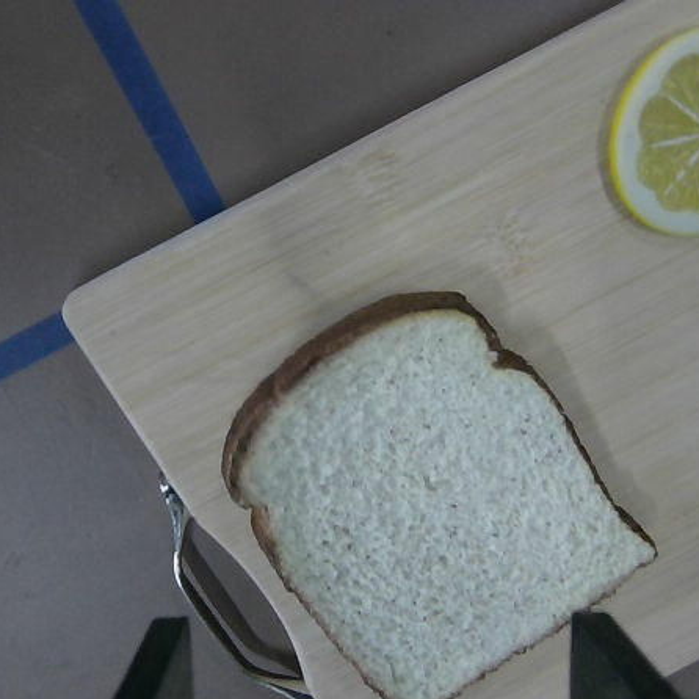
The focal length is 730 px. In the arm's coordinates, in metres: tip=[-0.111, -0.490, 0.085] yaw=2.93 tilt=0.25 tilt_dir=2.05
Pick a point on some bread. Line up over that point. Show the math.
Bread: pixel (416, 477)
Going straight down, the gripper lands at: (326, 504)
Offset right in the picture ~ 0.028 m
Offset up in the picture ~ 0.006 m
Picture right, in the arm's axes = (cos(yaw), sin(yaw)) = (cos(2.93), sin(2.93)) = (-0.978, 0.210)
Picture up, in the arm's axes = (-sin(yaw), cos(yaw)) = (-0.210, -0.978)
Move = offset right * picture right + offset up * picture up = 0.028 * (-0.978, 0.210) + 0.006 * (-0.210, -0.978) = (-0.029, 0.000) m
Goal = tip + move = (-0.111, -0.490) + (-0.029, 0.000) = (-0.140, -0.490) m
Distance to move = sqrt((-0.029)**2 + 0.000**2) = 0.029 m
Lined up already (within 0.02 m)? 0.029 >= 0.02, so no
